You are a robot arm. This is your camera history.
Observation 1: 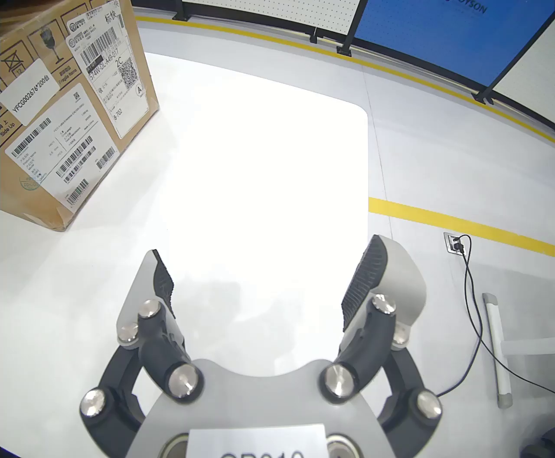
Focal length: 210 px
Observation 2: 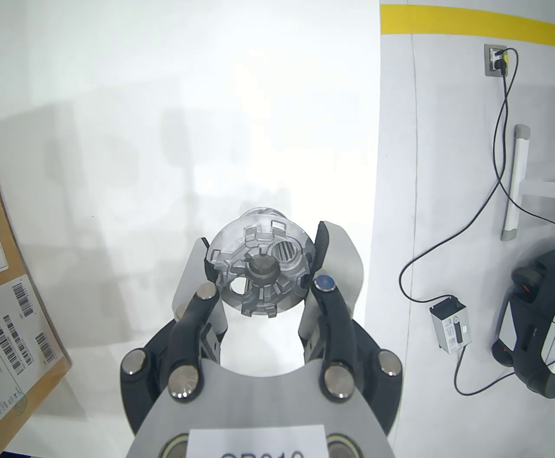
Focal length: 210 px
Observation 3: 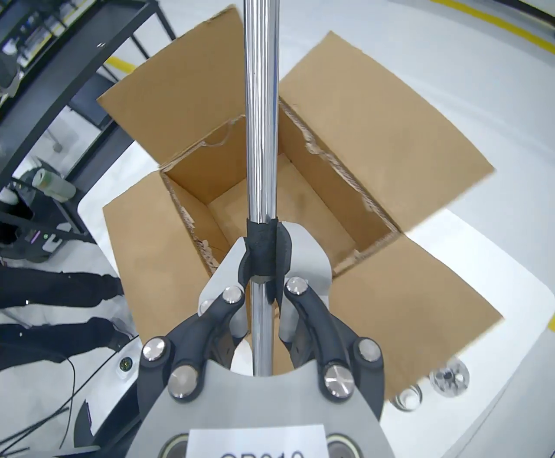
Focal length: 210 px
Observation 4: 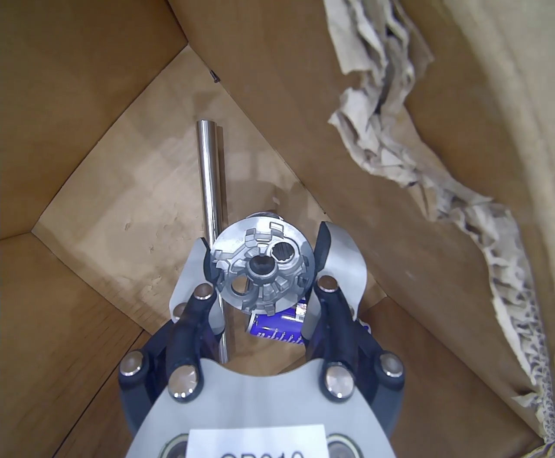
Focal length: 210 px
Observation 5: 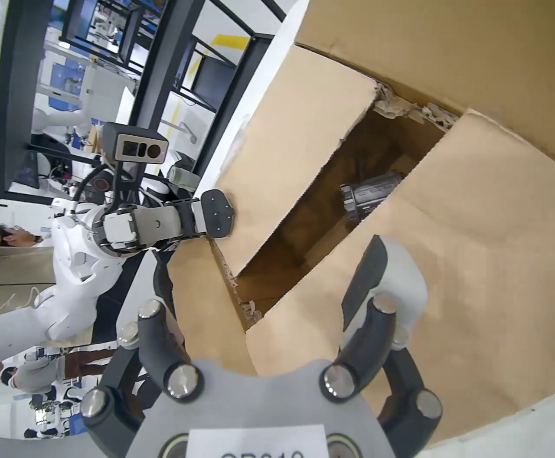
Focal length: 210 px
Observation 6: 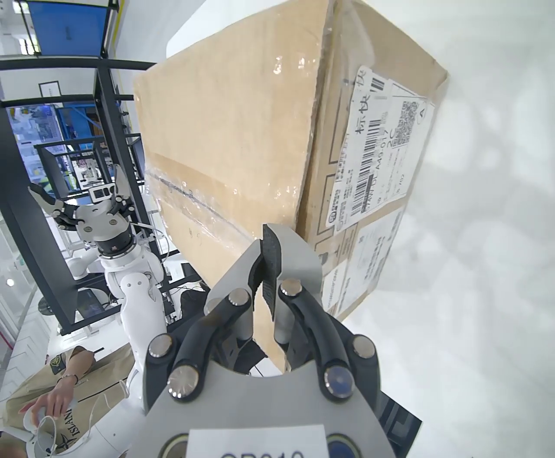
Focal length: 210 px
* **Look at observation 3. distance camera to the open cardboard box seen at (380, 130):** 26.2 cm
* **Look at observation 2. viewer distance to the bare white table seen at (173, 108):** 16.0 cm
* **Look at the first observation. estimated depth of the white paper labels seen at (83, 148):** 21.6 cm
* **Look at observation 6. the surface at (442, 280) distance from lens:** 21.0 cm
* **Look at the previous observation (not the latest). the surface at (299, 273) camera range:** 33.3 cm
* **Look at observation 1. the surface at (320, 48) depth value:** 171.2 cm
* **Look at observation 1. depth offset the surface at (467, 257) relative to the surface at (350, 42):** -82.1 cm
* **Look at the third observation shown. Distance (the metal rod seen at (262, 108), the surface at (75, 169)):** 126.4 cm
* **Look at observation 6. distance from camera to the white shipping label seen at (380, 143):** 13.0 cm
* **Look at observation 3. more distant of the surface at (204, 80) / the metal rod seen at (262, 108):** The surface at (204, 80)
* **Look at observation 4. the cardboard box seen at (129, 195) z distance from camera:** 17.8 cm
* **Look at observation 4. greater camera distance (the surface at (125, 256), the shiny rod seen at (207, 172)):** The surface at (125, 256)
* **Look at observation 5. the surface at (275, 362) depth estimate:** 18.6 cm
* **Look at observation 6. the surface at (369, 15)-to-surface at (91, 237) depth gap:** 26.1 cm
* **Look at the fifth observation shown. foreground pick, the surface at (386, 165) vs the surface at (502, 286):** The surface at (502, 286)
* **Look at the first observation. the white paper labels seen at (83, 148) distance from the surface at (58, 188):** 5.0 cm
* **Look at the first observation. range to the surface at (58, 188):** 20.2 cm
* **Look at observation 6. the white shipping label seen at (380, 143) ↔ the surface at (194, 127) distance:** 13.6 cm
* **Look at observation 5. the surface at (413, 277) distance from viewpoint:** 7.4 cm
